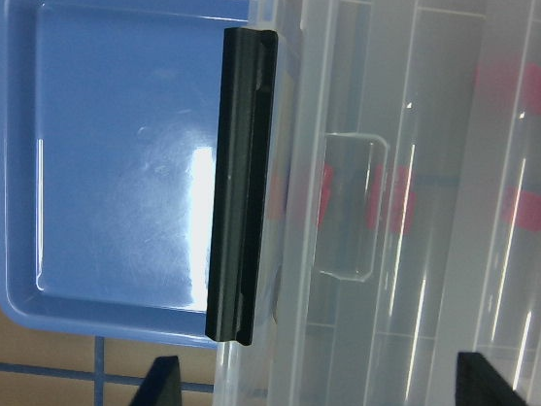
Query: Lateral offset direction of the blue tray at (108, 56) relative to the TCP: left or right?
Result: left
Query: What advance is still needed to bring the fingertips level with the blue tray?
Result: 27.1 centimeters
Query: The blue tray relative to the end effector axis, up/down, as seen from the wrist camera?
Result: up by 16.1 centimeters
